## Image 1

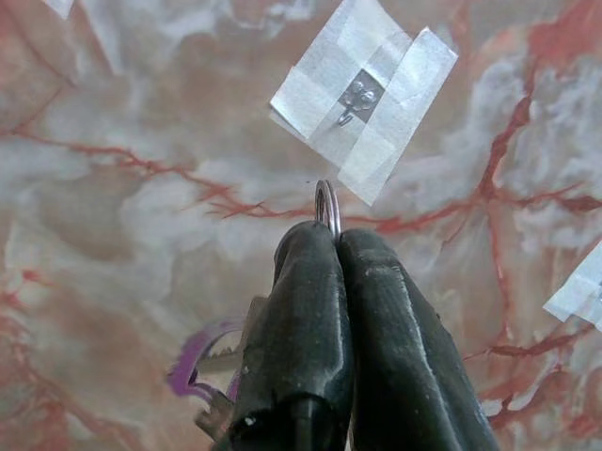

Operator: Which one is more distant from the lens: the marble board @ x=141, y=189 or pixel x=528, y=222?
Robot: Pixel x=528, y=222
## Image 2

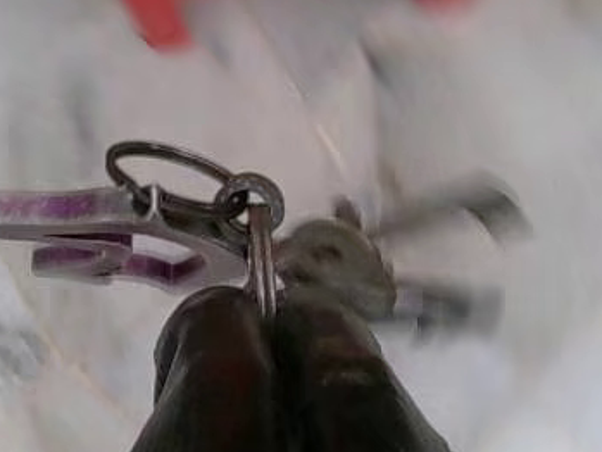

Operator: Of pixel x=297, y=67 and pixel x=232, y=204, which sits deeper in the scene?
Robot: Pixel x=297, y=67
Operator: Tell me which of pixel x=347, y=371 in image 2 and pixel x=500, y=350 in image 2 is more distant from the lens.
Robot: Pixel x=500, y=350 in image 2
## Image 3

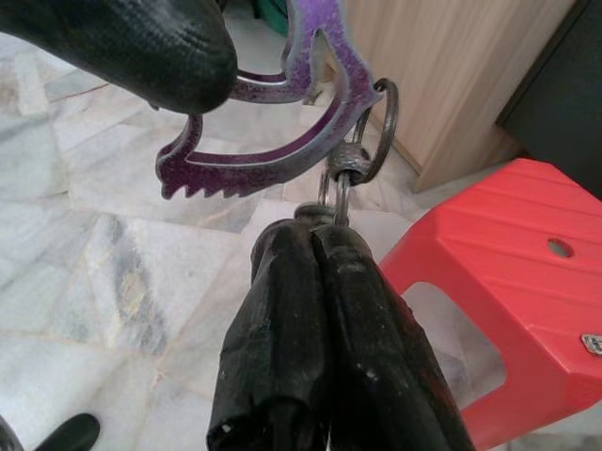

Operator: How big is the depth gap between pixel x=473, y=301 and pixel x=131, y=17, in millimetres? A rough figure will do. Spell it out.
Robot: Three hundred eighty-six millimetres
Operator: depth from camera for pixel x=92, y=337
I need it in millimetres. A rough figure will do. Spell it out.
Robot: Seven hundred seventy-four millimetres
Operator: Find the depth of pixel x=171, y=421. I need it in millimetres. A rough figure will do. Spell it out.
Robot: Six hundred ninety-five millimetres
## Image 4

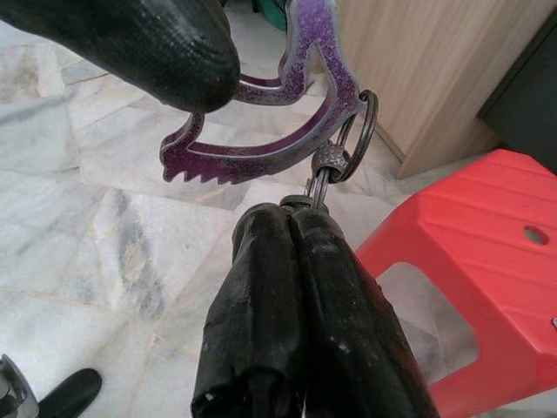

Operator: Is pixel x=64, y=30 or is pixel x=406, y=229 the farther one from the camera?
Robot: Pixel x=406, y=229
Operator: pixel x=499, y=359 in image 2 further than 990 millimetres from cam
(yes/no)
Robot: No
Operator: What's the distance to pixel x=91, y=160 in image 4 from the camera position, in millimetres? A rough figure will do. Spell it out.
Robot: One thousand thirty-four millimetres
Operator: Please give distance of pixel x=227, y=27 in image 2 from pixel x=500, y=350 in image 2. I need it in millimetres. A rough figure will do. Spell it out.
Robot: Four hundred twenty-one millimetres
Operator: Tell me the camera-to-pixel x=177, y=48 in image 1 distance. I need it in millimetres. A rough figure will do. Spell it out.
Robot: Two hundred nine millimetres
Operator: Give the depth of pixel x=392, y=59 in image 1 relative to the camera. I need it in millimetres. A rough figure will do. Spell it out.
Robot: Two hundred forty millimetres
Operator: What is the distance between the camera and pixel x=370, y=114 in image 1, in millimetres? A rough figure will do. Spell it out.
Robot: Two hundred fifty millimetres
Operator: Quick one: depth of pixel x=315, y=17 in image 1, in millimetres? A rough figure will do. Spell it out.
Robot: Two hundred twenty millimetres
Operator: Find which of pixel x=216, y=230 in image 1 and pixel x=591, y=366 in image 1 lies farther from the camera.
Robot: Pixel x=591, y=366 in image 1
